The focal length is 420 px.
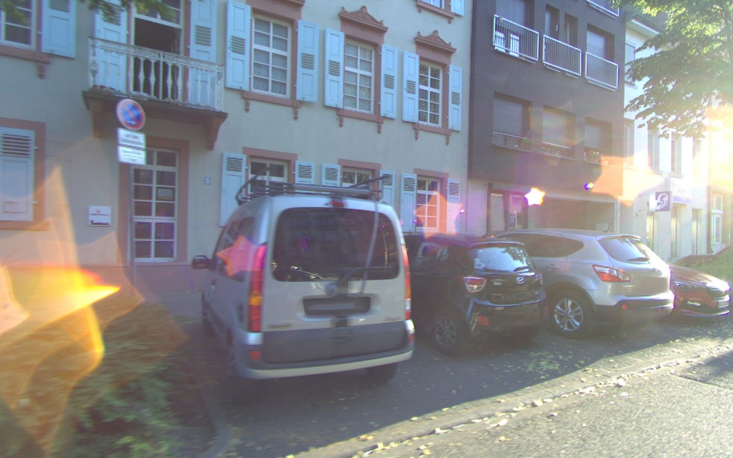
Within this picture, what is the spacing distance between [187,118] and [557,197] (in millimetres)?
15552

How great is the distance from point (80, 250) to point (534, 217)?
17.9 metres

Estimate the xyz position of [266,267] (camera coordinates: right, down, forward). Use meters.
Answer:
(-0.78, 0.29, 3.23)

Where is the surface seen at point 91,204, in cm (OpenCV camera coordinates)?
(-545, -47, 817)

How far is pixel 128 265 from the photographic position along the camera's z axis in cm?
849

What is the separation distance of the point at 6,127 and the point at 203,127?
339 cm

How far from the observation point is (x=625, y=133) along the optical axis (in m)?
18.5

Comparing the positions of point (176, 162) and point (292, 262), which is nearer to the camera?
point (292, 262)

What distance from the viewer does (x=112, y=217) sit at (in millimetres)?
8356

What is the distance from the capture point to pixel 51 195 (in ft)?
25.7

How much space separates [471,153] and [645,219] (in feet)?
39.2

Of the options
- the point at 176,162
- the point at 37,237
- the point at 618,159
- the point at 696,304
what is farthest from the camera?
the point at 618,159

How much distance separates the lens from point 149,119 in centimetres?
868

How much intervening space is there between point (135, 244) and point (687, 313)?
11.2 m

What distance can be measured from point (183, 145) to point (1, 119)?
305 centimetres

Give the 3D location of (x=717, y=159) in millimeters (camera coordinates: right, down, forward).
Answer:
(19114, -3656, 22880)

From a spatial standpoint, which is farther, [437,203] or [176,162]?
[437,203]

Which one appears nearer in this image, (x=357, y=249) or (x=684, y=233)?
(x=357, y=249)

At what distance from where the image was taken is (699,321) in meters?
7.34

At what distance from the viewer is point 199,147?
917 centimetres

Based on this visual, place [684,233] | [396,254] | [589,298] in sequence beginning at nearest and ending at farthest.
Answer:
[396,254]
[589,298]
[684,233]

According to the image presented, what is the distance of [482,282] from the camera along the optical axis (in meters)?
5.30

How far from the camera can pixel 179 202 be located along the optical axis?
29.5ft
